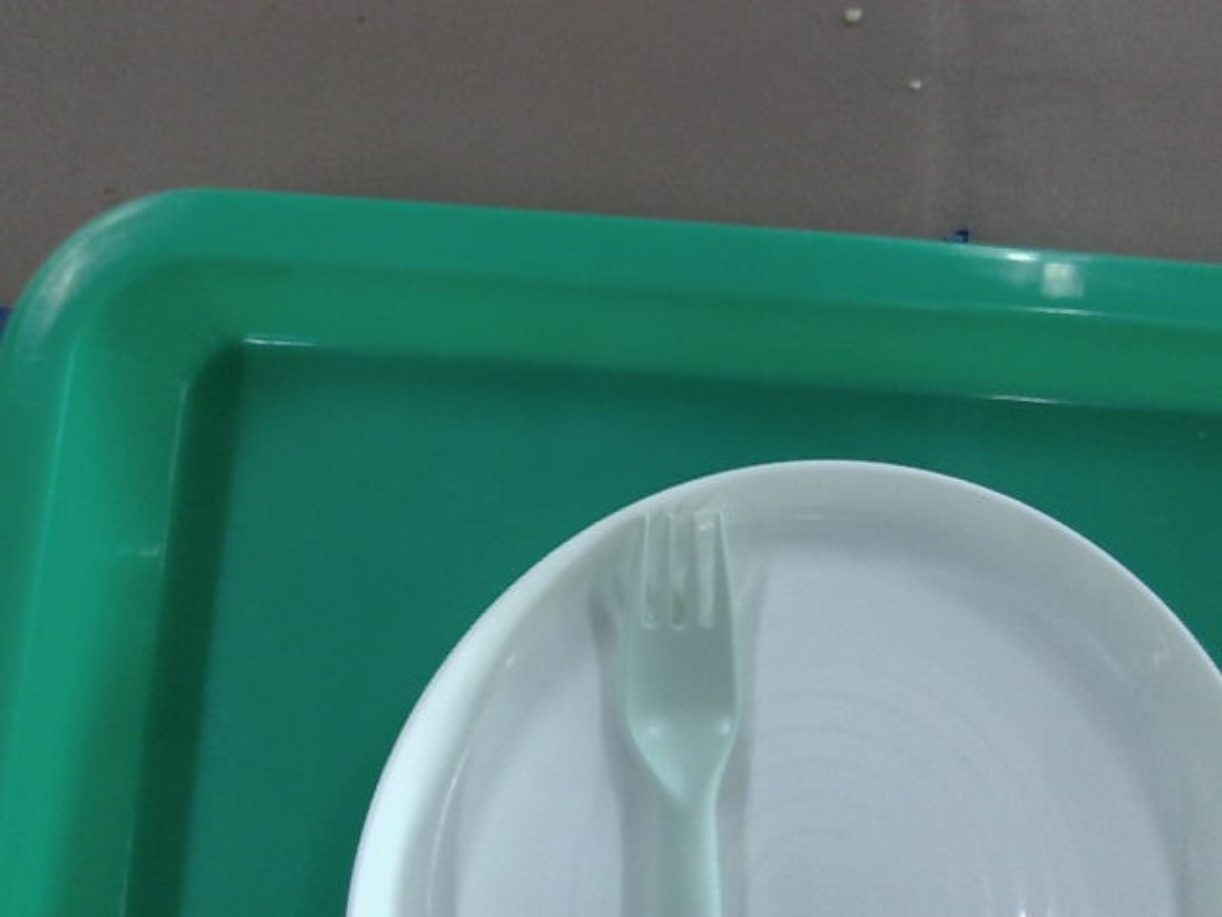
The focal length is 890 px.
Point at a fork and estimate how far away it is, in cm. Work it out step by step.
Pixel: (676, 640)
Endpoints: (623, 714), (739, 714)
Size in the image = 739 − 623 = 116 px
True size ≈ 2.4 cm
Distance from the camera = focal length × true size / size in the image = 890 × 2.4 / 116 = 18.4 cm
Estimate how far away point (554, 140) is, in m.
0.202
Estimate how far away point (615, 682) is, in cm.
18.1
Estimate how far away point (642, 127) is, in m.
0.203
